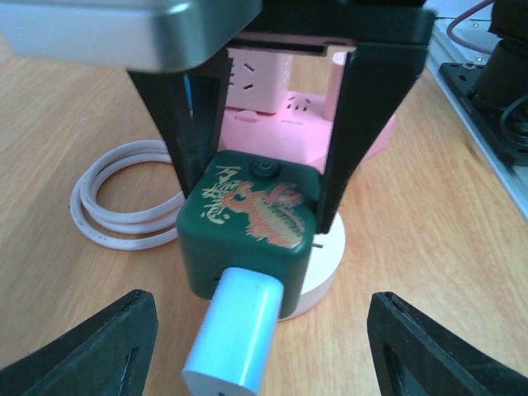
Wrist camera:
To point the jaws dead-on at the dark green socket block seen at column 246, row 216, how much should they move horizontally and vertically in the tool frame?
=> left by 7 mm and up by 8 mm
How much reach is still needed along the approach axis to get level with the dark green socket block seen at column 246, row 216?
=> 42 mm
